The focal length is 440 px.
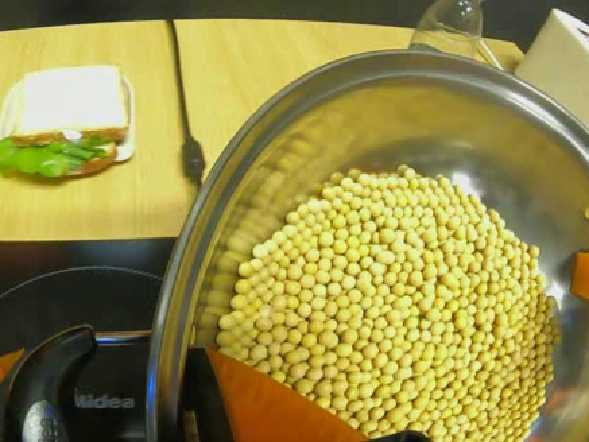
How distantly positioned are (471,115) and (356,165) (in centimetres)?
7.4

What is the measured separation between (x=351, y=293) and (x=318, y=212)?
0.157 ft

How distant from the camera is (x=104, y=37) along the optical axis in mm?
467

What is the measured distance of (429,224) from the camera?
23.1 cm

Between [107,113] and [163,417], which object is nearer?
[163,417]

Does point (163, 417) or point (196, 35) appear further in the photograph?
point (196, 35)

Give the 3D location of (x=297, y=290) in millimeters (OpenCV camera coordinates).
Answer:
(3, 35, 192)

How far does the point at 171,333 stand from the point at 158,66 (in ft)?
1.433

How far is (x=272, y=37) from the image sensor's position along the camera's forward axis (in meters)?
0.550

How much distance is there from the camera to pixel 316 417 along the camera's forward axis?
0.353ft

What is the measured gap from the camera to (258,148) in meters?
0.149

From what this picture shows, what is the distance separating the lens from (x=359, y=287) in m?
0.203

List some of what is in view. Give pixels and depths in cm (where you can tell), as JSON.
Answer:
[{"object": "plate", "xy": [127, 150], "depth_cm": 37.8}, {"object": "black cable", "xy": [183, 112]}, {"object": "steel pot", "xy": [426, 120], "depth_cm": 22.1}, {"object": "black induction cooktop", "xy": [20, 287]}]

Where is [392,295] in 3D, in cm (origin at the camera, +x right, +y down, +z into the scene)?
(5.1, 4.1, 20.7)

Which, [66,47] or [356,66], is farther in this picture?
[66,47]

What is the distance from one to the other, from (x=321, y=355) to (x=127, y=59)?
0.444m

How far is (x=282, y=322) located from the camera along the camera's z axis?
0.184 m

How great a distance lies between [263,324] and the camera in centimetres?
18.1
